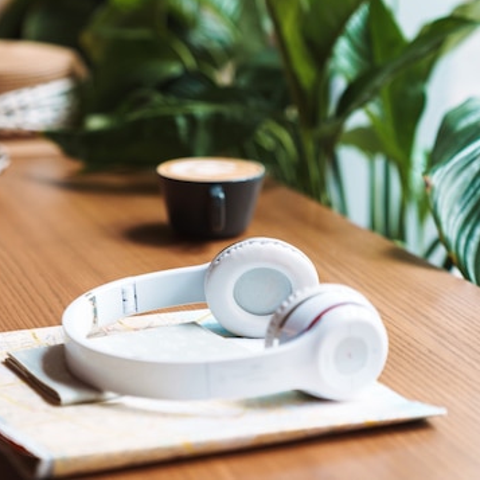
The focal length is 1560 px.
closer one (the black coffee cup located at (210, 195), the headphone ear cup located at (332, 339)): The headphone ear cup
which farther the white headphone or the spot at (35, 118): The spot at (35, 118)
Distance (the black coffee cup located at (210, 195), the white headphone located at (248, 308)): 0.7ft
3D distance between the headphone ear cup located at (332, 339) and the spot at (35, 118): 2.2ft
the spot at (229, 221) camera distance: 4.0ft
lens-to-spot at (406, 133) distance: 4.4ft
